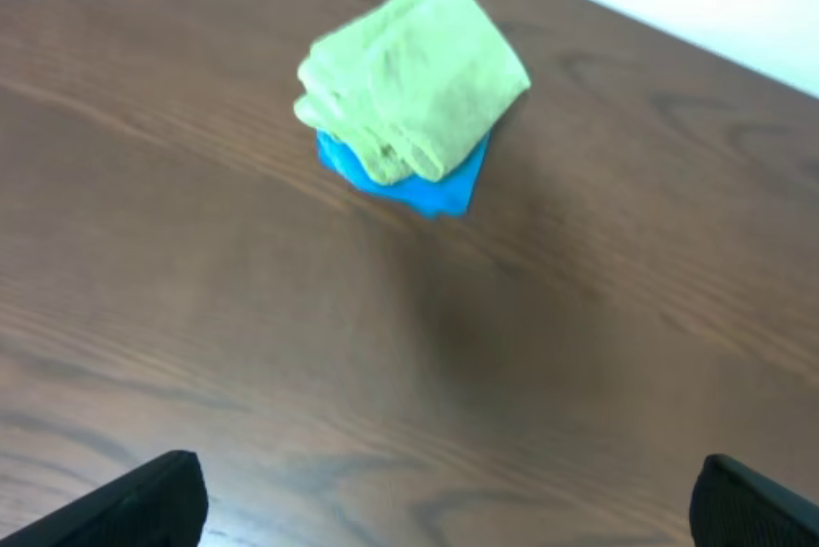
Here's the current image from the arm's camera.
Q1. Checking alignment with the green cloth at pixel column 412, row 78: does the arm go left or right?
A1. Left, judging by the image.

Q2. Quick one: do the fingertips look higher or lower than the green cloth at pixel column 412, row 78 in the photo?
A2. In the photo, the fingertips appear lower than the green cloth at pixel column 412, row 78.

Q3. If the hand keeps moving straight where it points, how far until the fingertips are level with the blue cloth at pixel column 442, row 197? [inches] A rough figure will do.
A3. It's 15 in.

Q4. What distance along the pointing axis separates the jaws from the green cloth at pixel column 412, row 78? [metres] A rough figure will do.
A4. 0.37 m from the fingertips.

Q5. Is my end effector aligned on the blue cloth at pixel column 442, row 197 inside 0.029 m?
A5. No.

